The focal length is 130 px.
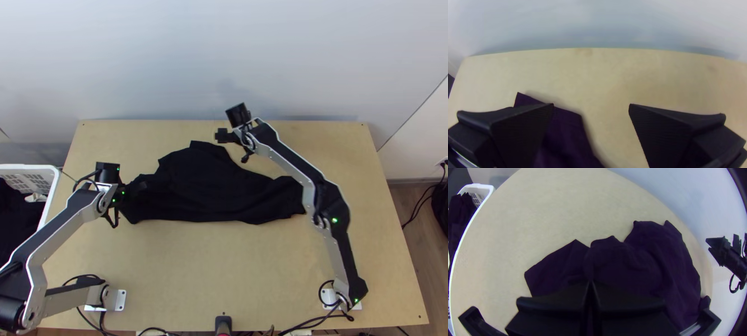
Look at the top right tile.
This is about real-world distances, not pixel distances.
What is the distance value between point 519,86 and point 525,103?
55mm

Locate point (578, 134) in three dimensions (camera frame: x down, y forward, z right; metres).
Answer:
(0.078, 0.190, -0.029)

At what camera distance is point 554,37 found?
29.0cm

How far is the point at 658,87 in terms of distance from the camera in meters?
0.21

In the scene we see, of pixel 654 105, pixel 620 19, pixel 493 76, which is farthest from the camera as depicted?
pixel 493 76

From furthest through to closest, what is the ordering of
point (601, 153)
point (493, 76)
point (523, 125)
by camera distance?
1. point (493, 76)
2. point (601, 153)
3. point (523, 125)

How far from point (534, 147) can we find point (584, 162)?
0.409 feet

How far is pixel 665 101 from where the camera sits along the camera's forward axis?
20.4 centimetres

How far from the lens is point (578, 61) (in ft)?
0.84

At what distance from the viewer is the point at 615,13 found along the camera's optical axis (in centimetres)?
22.7

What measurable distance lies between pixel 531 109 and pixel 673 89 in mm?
228

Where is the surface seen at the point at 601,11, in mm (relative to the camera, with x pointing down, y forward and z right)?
(-142, 226, 9)

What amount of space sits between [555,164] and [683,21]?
1.225ft

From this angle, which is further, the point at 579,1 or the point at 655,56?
the point at 655,56

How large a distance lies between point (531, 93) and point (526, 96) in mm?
15

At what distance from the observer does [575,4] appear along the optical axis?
212mm

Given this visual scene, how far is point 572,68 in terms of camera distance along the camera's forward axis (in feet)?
0.82

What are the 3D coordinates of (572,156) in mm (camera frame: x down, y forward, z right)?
(114, 175, -37)

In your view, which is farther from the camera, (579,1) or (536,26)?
(536,26)

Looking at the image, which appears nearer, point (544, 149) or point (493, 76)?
point (544, 149)

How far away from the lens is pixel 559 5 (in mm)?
214

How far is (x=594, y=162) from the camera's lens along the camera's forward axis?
0.553 ft

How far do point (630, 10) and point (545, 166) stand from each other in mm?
320
